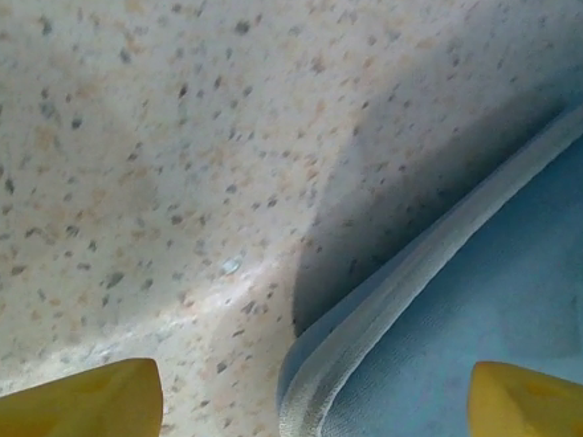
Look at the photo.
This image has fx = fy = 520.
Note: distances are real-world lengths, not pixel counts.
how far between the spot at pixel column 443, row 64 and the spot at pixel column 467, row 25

0.017 meters

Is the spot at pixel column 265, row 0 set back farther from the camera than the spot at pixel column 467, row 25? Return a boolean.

false

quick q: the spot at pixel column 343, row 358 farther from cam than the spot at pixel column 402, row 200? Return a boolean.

false

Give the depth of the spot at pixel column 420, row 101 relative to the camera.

0.163 meters

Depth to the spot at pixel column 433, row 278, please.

0.141 meters

